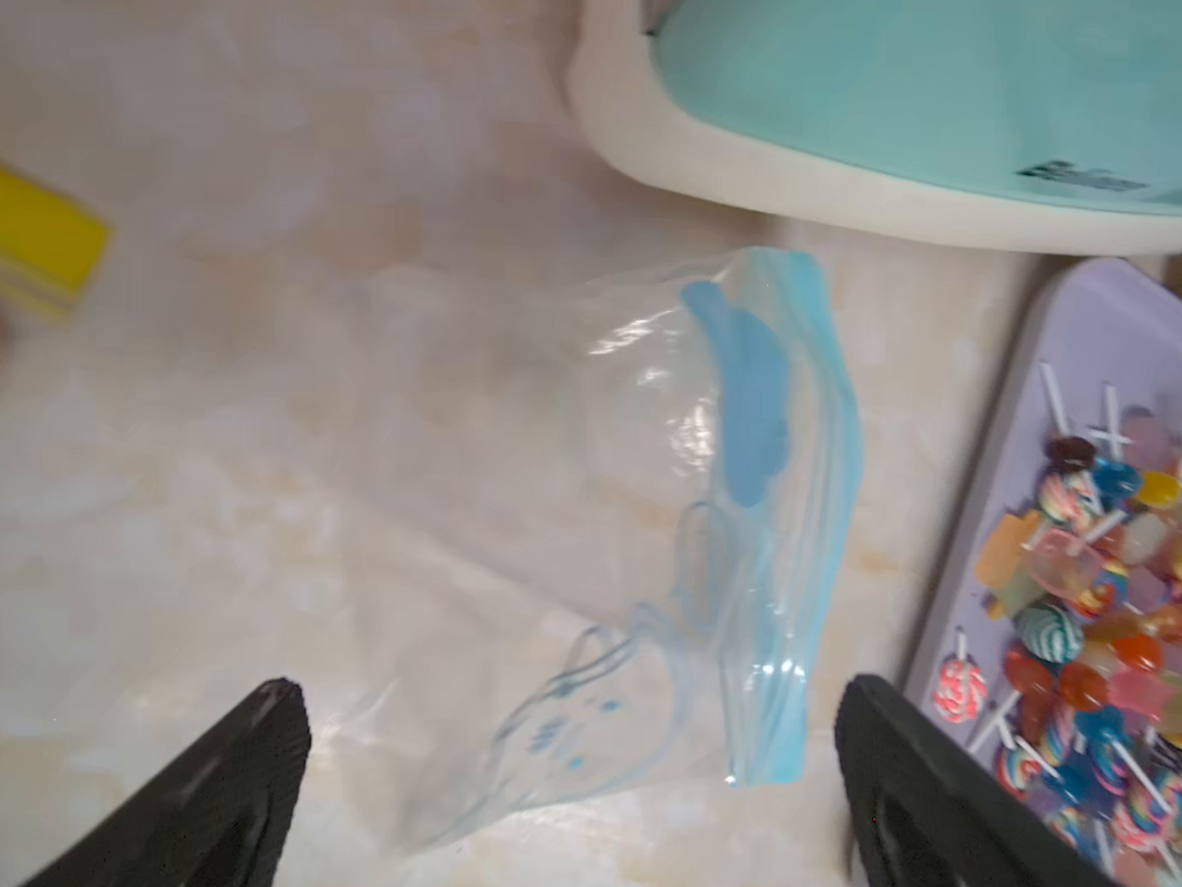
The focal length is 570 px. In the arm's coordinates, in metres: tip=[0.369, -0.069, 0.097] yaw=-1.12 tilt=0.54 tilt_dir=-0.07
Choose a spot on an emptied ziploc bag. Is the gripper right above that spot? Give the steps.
Emptied ziploc bag: at (624, 478)
Going straight down, the gripper lands at: (485, 569)
Offset right in the image ≈ 0.046 m
Offset up in the image ≈ 0.024 m
Image right, in the arm's axes = (cos(yaw), sin(yaw)) = (cos(-1.12), sin(-1.12)) = (0.436, -0.900)
Image up, in the arm's axes = (-sin(yaw), cos(yaw)) = (0.900, 0.436)
Move = offset right × image right + offset up × image up = 0.046 × (0.436, -0.900) + 0.024 × (0.900, 0.436) = (0.042, -0.031) m
Goal = tip + move = (0.369, -0.069) + (0.042, -0.031) = (0.411, -0.100) m
Distance to move = √(0.042² + (-0.031)²) = 0.052 m
Lined up (within 0.02 m)? 0.052 ≥ 0.02, so no
